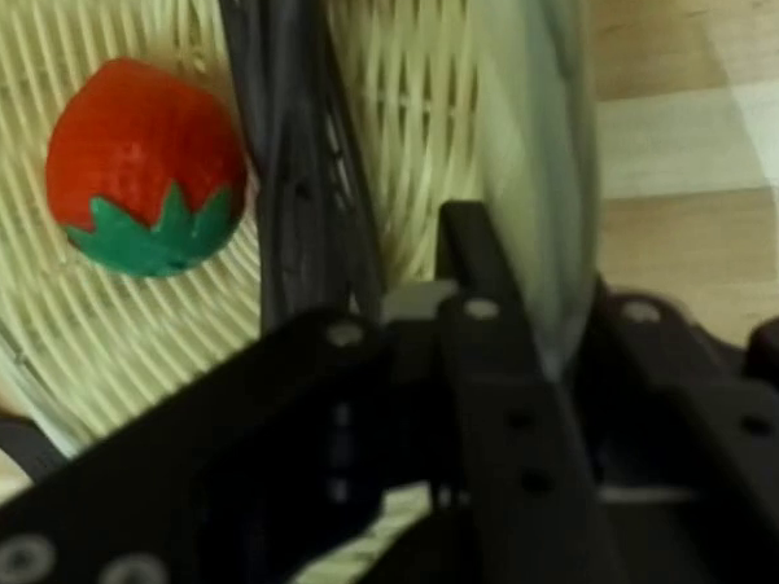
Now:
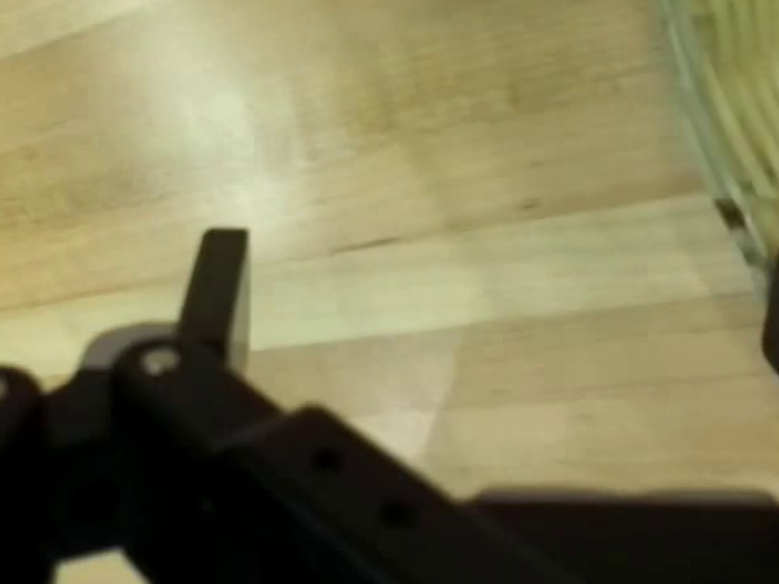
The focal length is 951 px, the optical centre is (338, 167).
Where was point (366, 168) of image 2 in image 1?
hidden
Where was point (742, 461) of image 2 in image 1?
hidden
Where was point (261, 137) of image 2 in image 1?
hidden
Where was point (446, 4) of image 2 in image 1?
out of view
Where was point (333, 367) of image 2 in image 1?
hidden
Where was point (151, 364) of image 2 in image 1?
on the gripper
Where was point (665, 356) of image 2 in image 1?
hidden
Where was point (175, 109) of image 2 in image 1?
out of view
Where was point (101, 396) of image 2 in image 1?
on the gripper
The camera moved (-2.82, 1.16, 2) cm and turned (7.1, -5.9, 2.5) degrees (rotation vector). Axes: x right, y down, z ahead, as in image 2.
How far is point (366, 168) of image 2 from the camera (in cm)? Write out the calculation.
Match in image 1: hidden, so can't triangulate
Depth by eye ~ 24.1 cm
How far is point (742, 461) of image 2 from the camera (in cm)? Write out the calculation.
Match in image 1: hidden, so can't triangulate
Depth by eye ~ 23.5 cm
